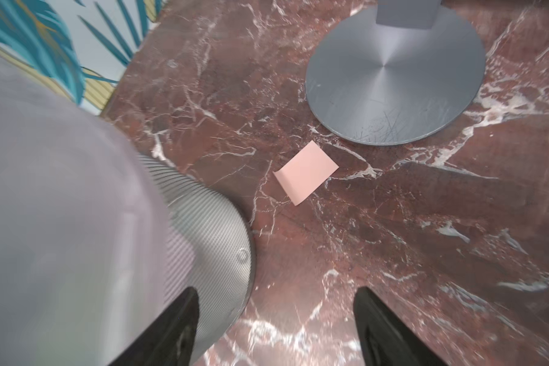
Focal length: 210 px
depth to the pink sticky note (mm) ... 267
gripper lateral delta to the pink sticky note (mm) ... right 45
